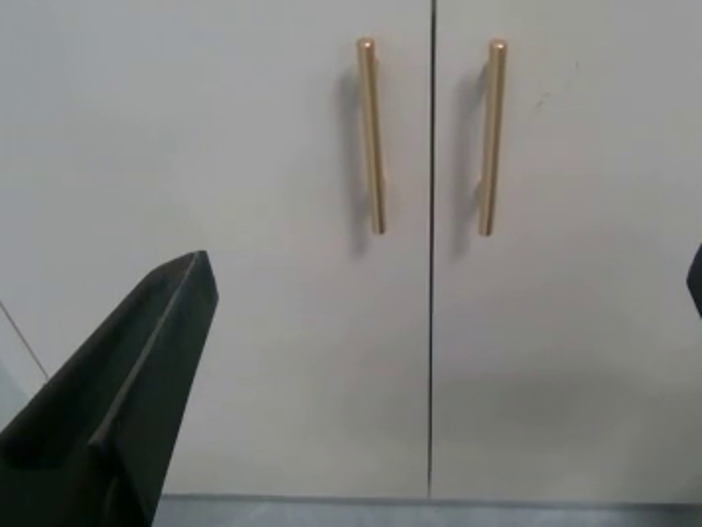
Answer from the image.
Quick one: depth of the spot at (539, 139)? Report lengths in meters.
0.412 m
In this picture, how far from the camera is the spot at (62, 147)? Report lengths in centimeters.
45.2 cm
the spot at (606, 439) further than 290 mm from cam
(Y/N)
Y
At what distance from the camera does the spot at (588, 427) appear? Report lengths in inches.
24.1 in
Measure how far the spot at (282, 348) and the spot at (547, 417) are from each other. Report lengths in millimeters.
262 mm
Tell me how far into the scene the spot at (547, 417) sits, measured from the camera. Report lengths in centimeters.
60.6 cm
